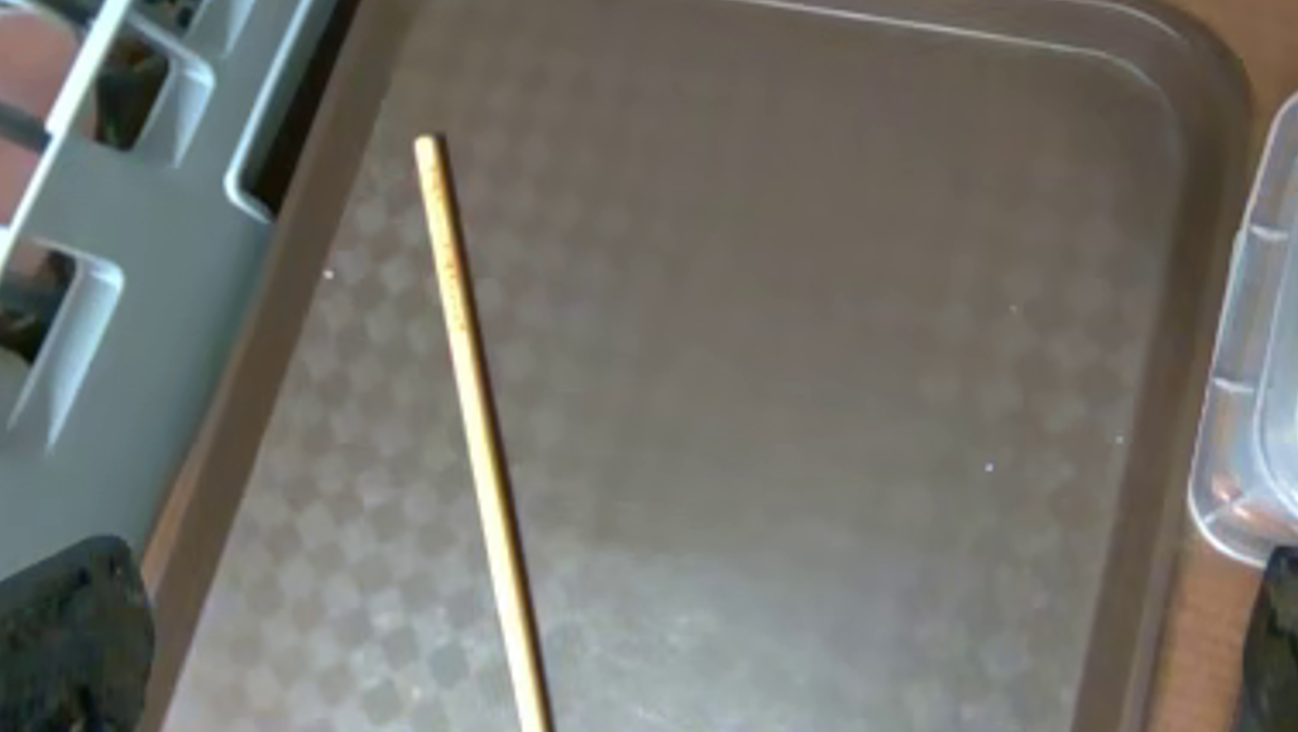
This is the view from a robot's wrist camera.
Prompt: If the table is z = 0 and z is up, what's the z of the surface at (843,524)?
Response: 0.0 centimeters

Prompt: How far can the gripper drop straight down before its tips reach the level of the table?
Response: 23.7 centimeters

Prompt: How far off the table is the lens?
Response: 33.5 centimeters

